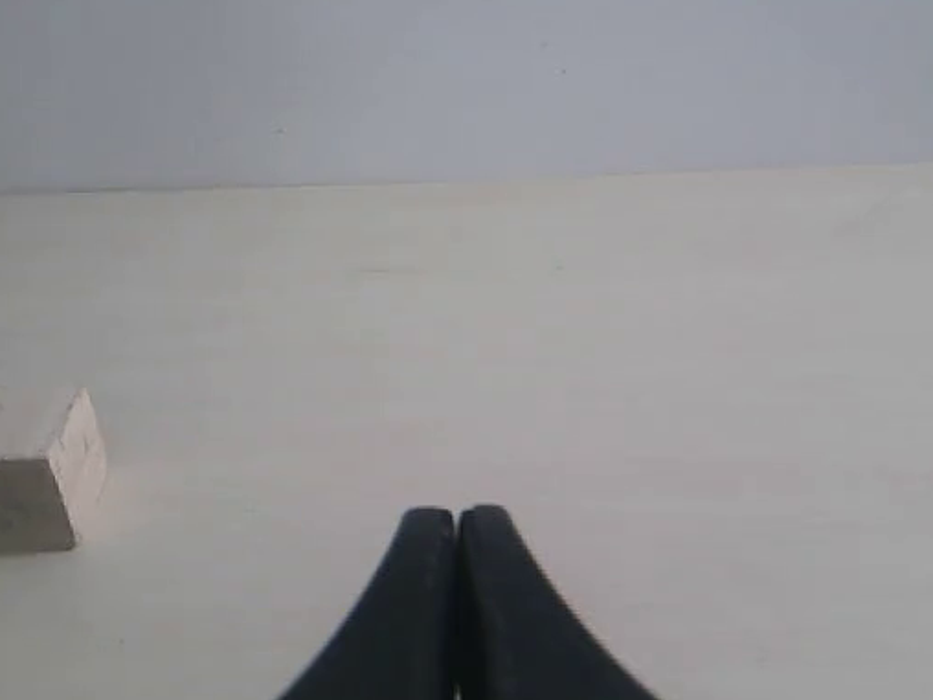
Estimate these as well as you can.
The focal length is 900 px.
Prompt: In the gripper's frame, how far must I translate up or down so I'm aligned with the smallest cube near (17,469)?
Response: Down: 10.6 centimetres

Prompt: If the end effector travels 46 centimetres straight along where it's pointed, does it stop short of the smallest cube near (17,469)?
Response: No

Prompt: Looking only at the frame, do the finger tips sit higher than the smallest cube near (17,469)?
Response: No

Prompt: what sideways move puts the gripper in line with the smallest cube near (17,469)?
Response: Left: 16.7 centimetres

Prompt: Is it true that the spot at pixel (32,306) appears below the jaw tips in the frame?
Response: No

